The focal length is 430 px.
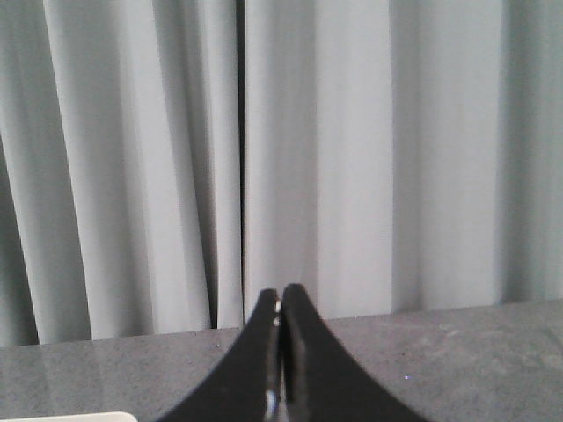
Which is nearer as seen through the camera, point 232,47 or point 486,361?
point 486,361

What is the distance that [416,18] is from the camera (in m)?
0.65

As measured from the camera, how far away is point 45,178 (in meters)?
0.67

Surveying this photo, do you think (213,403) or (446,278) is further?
(446,278)

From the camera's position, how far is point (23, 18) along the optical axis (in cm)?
63.0

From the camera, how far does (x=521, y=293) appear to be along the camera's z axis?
2.364ft

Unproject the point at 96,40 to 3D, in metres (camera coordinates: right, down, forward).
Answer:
(-0.263, -0.232, 0.630)

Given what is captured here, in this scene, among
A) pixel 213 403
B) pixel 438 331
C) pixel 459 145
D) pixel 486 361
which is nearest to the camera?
pixel 213 403

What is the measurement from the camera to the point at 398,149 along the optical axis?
0.65 m

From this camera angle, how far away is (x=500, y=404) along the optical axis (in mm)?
457

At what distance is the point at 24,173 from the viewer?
65.2 cm

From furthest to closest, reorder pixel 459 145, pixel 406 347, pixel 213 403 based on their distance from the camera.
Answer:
pixel 459 145 > pixel 406 347 > pixel 213 403

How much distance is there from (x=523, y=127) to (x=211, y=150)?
0.48 m

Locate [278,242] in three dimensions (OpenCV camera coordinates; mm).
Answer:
(-1, 64, 672)

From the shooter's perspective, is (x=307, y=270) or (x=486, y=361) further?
(x=307, y=270)

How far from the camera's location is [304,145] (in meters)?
0.67

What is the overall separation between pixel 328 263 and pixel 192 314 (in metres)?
0.23

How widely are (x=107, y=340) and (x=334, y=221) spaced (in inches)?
15.66

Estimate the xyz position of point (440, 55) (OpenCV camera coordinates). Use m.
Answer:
(0.242, -0.218, 0.655)

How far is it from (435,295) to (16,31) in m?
0.76

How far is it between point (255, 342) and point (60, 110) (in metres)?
0.63

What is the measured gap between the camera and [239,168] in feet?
2.15

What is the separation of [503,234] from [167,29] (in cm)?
58.5
